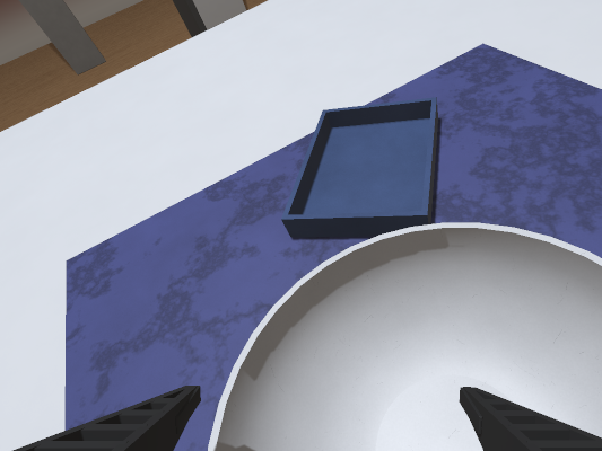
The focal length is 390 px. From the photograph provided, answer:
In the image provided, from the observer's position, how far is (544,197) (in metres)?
0.22

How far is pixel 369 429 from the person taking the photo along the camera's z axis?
0.542ft

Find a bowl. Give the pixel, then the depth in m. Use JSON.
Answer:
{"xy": [500, 333], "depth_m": 0.166}

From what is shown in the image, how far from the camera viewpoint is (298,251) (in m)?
0.26

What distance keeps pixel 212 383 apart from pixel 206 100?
13.04 inches

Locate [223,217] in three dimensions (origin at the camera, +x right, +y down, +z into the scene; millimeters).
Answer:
(-57, -6, 305)

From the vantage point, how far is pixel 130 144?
0.44m

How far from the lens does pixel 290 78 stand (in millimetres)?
429

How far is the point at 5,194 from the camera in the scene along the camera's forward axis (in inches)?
17.51

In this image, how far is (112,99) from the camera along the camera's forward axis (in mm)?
538

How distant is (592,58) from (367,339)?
297mm

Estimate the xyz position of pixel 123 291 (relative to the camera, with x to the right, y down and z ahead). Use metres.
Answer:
(-0.119, 0.046, 0.285)

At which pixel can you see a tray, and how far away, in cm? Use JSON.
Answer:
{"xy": [366, 171], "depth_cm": 28.3}

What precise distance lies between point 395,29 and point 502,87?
6.87 inches

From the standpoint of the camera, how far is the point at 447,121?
29.7 cm

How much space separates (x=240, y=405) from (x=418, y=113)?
246 mm
